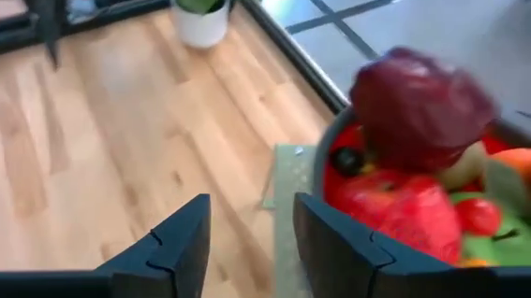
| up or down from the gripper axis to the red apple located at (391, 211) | Down |
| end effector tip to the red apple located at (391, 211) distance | 10.2 centimetres |
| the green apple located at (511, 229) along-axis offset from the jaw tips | 7.5 centimetres |
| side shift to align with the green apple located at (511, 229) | Right by 17.5 centimetres |
